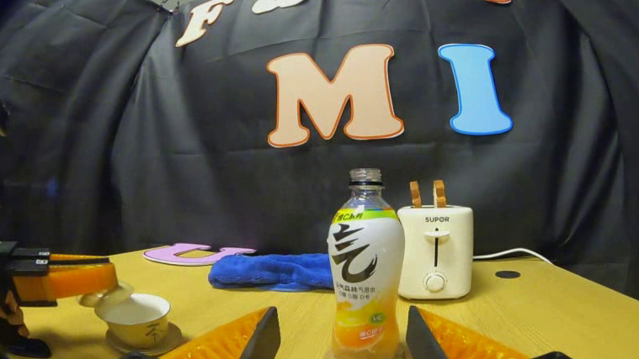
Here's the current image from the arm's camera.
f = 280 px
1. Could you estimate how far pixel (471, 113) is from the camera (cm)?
66.2
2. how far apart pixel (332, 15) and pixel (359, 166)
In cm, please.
61.3
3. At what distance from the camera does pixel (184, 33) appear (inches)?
39.3
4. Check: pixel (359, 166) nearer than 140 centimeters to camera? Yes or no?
Yes
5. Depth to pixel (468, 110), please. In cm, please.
66.4
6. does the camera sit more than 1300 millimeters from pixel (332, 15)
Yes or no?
No
